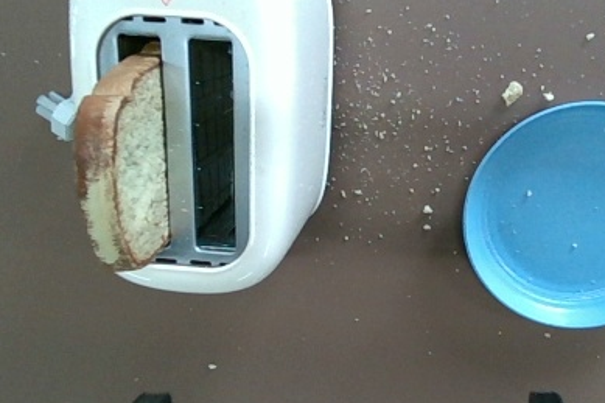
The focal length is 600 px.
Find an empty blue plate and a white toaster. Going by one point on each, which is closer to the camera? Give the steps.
Empty blue plate: pixel (587, 212), depth: about 51.1 cm
White toaster: pixel (276, 49), depth: about 33.5 cm
Depths: 33.5 < 51.1
Answer: white toaster
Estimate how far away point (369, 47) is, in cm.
48.7
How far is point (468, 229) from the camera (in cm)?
50.0
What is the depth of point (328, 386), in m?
0.576
